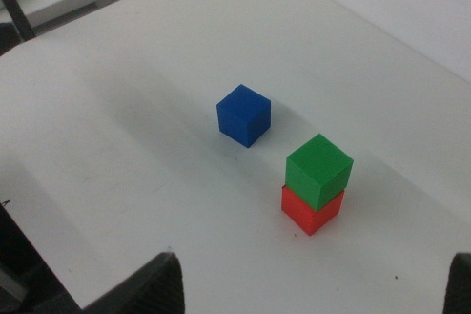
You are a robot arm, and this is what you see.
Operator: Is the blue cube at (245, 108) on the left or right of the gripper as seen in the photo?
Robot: left
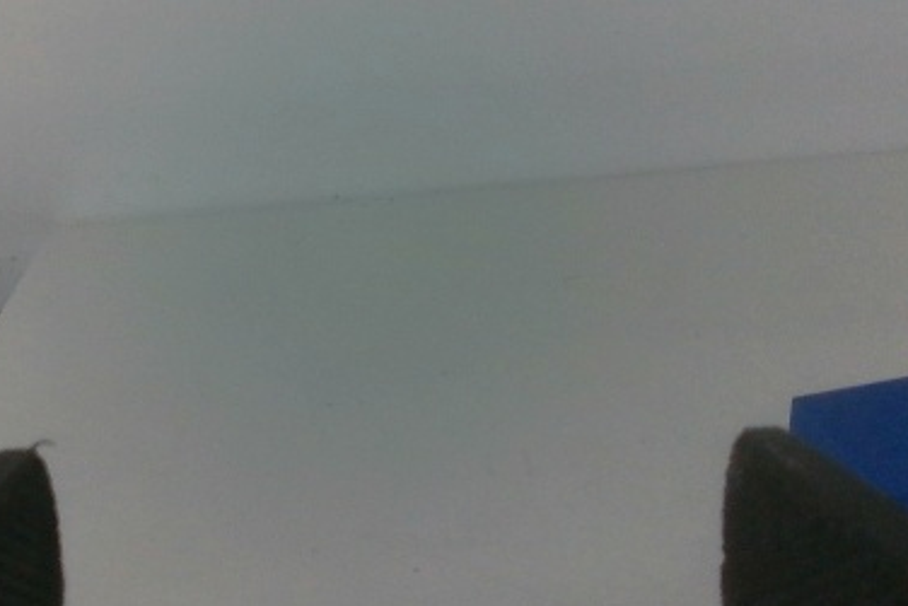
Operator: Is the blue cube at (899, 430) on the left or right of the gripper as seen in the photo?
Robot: right
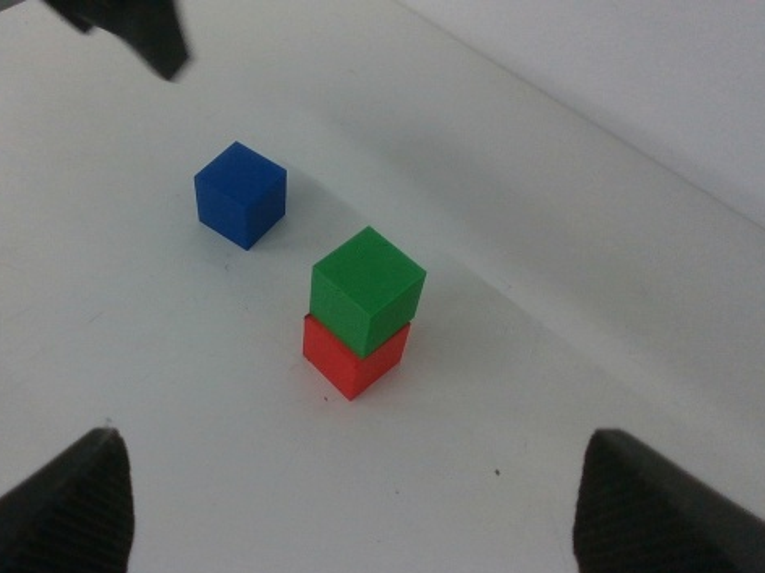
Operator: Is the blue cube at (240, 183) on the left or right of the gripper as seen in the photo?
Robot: left
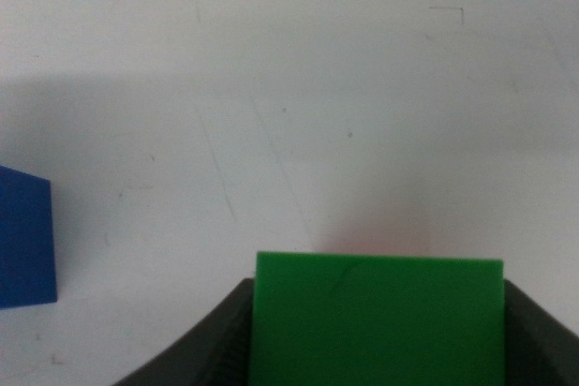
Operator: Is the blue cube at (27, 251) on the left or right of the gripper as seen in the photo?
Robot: left
